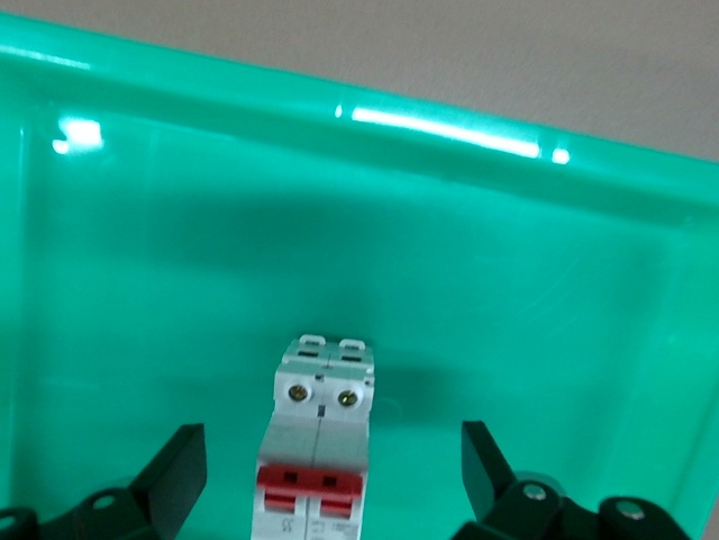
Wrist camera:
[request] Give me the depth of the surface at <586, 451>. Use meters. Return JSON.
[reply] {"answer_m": 0.201}
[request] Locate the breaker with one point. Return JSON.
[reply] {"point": [319, 451]}
